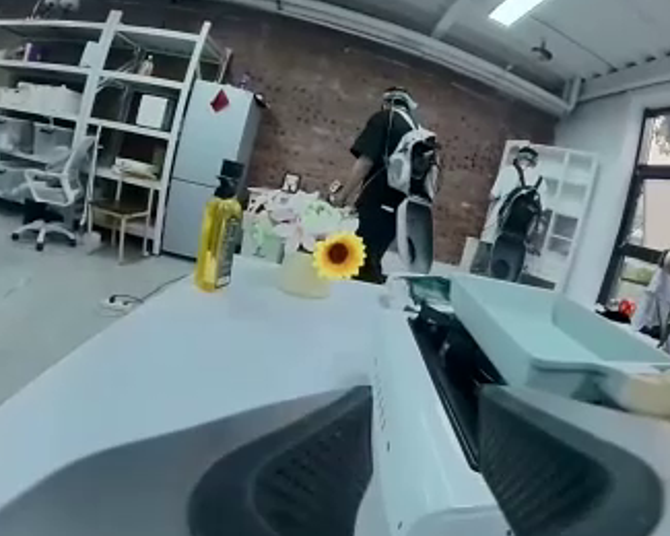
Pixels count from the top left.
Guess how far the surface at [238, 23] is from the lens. about 281.0 cm
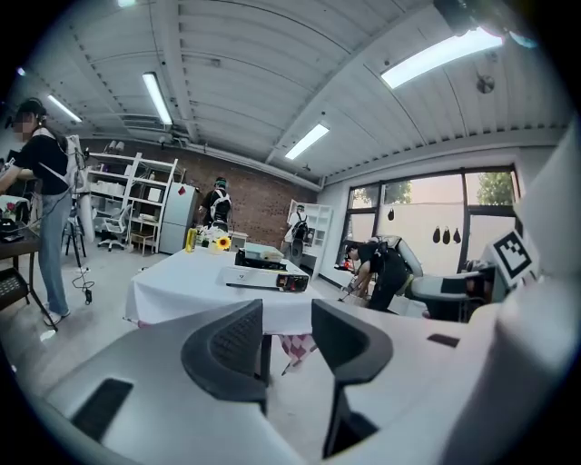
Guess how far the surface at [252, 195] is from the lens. about 361.6 cm
